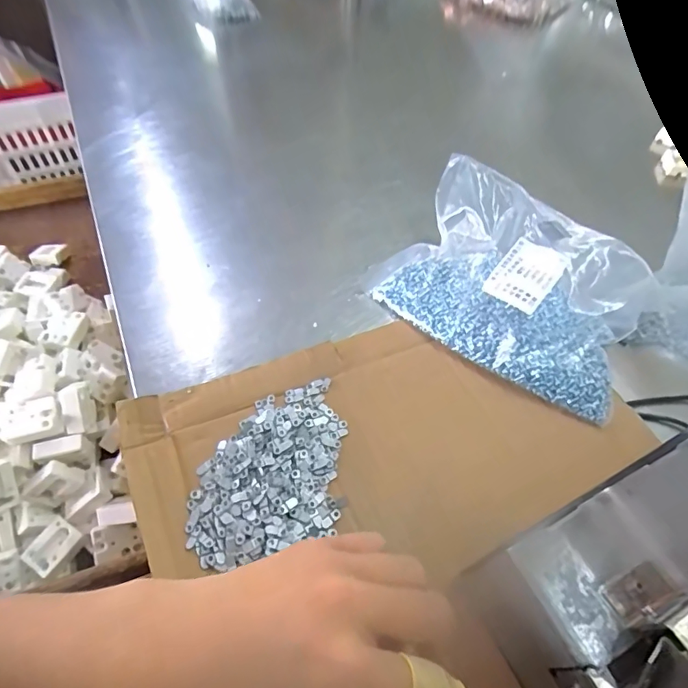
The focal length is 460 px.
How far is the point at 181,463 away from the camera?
0.279 metres

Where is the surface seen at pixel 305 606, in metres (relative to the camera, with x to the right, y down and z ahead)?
(-0.015, 0.101, 0.178)

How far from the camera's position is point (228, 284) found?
382 millimetres

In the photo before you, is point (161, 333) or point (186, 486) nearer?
point (186, 486)

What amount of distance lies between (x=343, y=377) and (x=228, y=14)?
2.200 ft

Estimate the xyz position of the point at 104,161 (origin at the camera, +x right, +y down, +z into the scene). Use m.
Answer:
(-0.244, -0.185, 0.472)

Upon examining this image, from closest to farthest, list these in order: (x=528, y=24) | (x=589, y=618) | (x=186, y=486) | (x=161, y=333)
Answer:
(x=589, y=618) → (x=186, y=486) → (x=161, y=333) → (x=528, y=24)

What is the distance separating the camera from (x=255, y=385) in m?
0.314

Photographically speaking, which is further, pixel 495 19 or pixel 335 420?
pixel 495 19

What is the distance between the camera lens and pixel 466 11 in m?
0.729

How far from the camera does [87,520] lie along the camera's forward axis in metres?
0.369

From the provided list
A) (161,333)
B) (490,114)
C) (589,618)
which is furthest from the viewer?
(490,114)

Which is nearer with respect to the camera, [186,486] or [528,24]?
[186,486]

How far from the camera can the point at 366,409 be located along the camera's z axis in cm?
31.3

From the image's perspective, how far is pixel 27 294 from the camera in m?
0.490

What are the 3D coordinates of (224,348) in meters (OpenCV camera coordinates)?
(-0.088, 0.003, 0.342)

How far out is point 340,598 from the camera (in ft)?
0.580

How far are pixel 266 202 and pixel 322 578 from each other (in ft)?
1.144

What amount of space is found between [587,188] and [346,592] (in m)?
0.890

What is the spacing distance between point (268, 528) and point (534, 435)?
186mm

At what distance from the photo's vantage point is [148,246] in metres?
0.405

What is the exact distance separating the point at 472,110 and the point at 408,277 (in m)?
0.589

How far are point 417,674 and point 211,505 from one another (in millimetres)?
141
